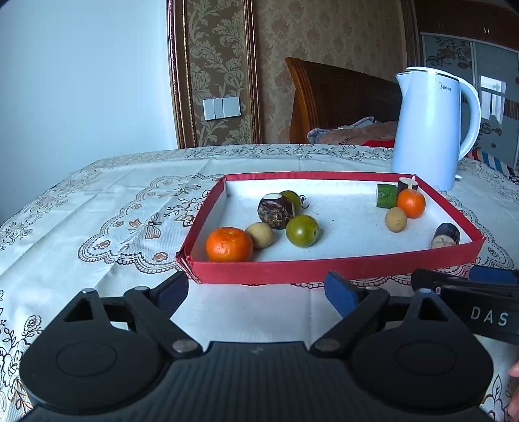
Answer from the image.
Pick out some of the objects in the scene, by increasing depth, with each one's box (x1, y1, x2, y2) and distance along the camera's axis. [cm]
dark purple eggplant piece: [431, 222, 460, 249]; 19.9 cm
green tomato: [285, 215, 320, 248]; 24.4 cm
beige longan: [245, 222, 274, 249]; 24.9 cm
beige longan: [385, 207, 407, 233]; 25.6 cm
red and white tray: [176, 172, 485, 284]; 25.8 cm
dark brown chestnut: [258, 193, 295, 230]; 27.5 cm
green tomato: [280, 190, 302, 214]; 30.0 cm
green cucumber piece: [376, 184, 397, 209]; 30.1 cm
dark purple eggplant piece: [396, 177, 418, 198]; 31.0 cm
light blue electric kettle: [391, 67, 481, 191]; 36.0 cm
white light switch: [203, 99, 216, 121]; 96.5 cm
white light switch: [213, 98, 224, 118]; 96.5 cm
white light switch: [223, 97, 241, 118]; 101.0 cm
wooden headboard: [285, 57, 402, 143]; 125.6 cm

